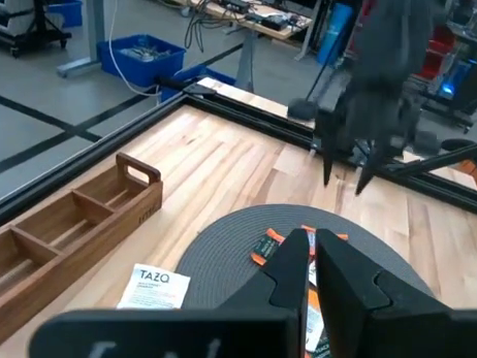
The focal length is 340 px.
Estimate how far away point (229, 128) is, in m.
0.72
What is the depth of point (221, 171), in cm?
59.6
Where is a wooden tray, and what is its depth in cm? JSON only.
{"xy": [12, 271], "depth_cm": 35.3}
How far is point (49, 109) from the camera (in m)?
2.05
